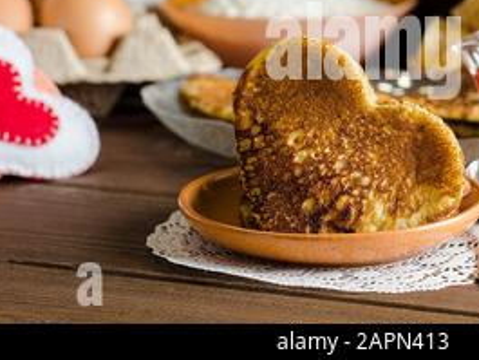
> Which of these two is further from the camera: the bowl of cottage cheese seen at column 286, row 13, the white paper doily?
bowl of cottage cheese
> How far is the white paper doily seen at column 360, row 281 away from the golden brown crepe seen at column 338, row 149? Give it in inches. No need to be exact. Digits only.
3
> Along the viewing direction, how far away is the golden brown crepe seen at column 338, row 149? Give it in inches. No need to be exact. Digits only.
37
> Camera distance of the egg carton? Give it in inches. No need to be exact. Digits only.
49
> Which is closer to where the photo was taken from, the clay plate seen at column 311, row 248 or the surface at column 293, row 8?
clay plate seen at column 311, row 248
